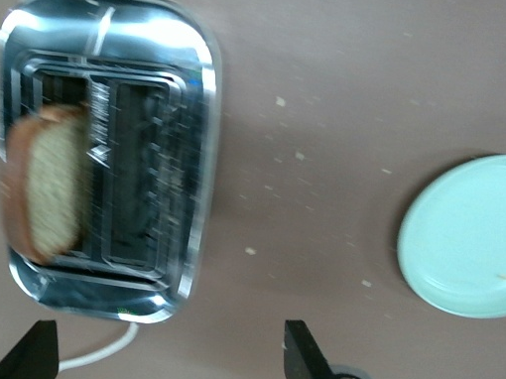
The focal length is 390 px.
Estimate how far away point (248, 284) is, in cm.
49.5
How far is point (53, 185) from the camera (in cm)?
26.6
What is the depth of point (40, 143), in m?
0.250
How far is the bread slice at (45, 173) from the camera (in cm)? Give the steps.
Actual size ≈ 11.3 cm
Edges: (45, 106), (45, 264)
Size in the image = 264 - 106 = 158 px
Distance from the camera = focal length × actual size / size in the image = 390 × 11.3 / 158 = 27.9 cm
